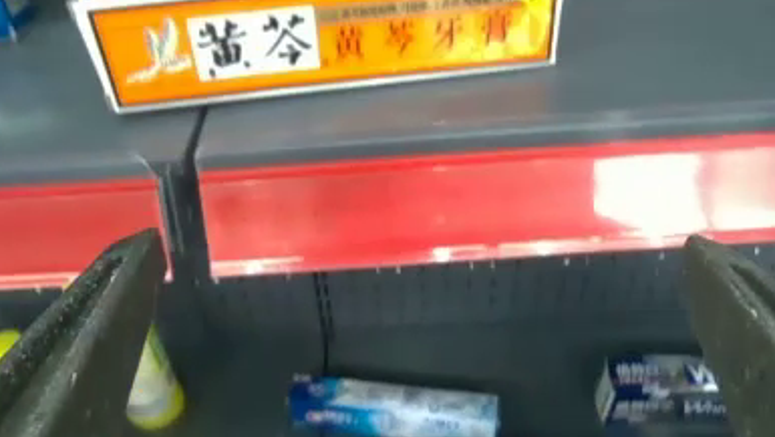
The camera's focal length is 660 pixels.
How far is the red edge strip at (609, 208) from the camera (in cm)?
24.1
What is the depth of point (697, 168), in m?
0.233
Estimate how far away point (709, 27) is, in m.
0.283
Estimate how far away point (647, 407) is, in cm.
60.7
